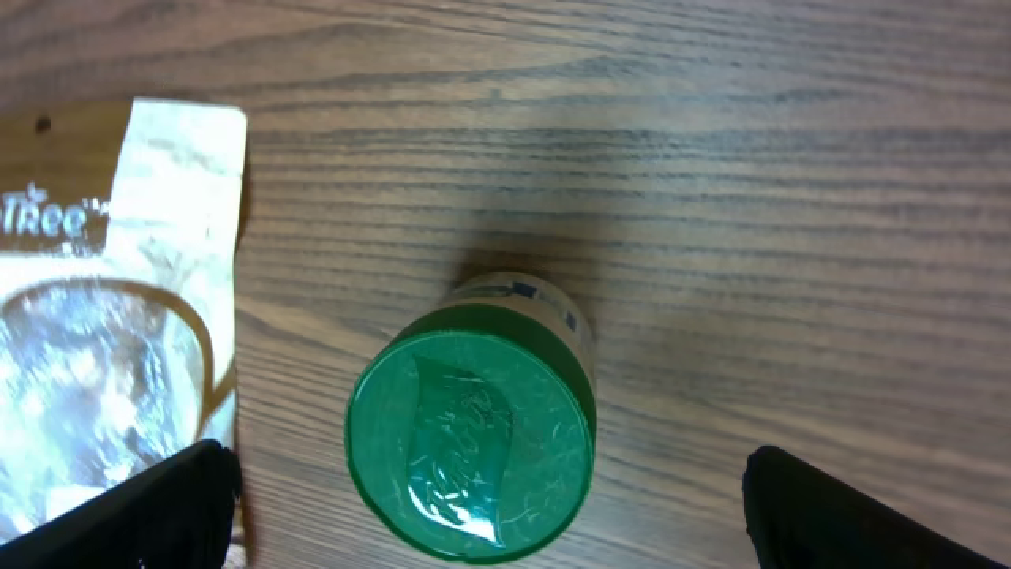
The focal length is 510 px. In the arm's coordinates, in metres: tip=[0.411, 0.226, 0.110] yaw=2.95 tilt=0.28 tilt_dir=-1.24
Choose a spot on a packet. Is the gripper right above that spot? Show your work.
Packet: pixel (120, 171)
Where the gripper would land: (517, 407)
Gap right in the image ≈ -0.164 m
Gap up in the image ≈ 0.057 m
Image right, in the arm's axes = (cos(yaw), sin(yaw)) = (cos(2.95), sin(2.95)) = (-0.982, 0.190)
Image up, in the arm's axes = (-sin(yaw), cos(yaw)) = (-0.190, -0.982)
Move = gap right * image right + gap up * image up = -0.164 * (-0.982, 0.190) + 0.057 * (-0.190, -0.982) = (0.150, -0.087) m
Target = tip + move = (0.411, 0.226) + (0.150, -0.087) = (0.561, 0.139) m
Distance to move = sqrt(0.150^2 + (-0.087)^2) = 0.173 m
Lined up (within 0.02 m)? 0.173 >= 0.02, so no
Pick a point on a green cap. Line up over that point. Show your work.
Green cap: pixel (471, 411)
Where the gripper would land: (517, 407)
Gap right in the image ≈ -0.012 m
Gap up in the image ≈ -0.002 m
Image right, in the arm's axes = (cos(yaw), sin(yaw)) = (cos(2.95), sin(2.95)) = (-0.982, 0.190)
Image up, in the arm's axes = (-sin(yaw), cos(yaw)) = (-0.190, -0.982)
Move = gap right * image right + gap up * image up = -0.012 * (-0.982, 0.190) + (-0.002) * (-0.190, -0.982) = (0.012, 0.000) m
Target = tip + move = (0.411, 0.226) + (0.012, 0.000) = (0.423, 0.226) m
Distance to move = sqrt(0.012^2 + 0.000^2) = 0.012 m
Already lined up (within 0.02 m)? 0.012 < 0.02, so yes
